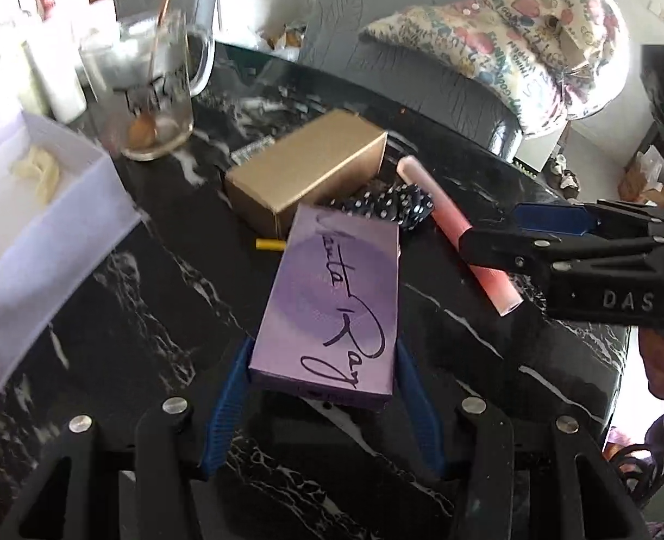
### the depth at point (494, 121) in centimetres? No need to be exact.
38 cm

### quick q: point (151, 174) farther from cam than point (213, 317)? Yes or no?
Yes

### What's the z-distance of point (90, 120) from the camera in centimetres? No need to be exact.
27 cm

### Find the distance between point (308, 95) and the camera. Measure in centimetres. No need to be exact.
30 cm

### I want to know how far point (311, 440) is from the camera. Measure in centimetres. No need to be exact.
14 cm

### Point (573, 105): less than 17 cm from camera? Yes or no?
No

